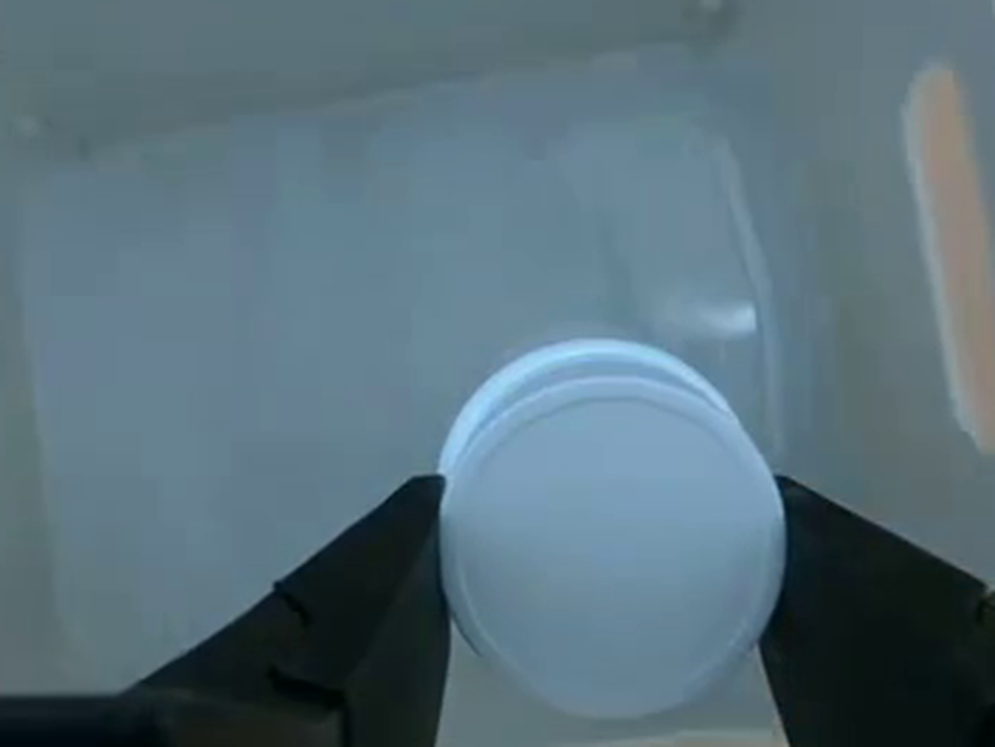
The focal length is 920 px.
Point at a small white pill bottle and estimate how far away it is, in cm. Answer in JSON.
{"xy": [607, 562], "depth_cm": 9.3}
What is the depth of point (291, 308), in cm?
20.6
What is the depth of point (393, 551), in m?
0.083
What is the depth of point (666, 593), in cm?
9.3
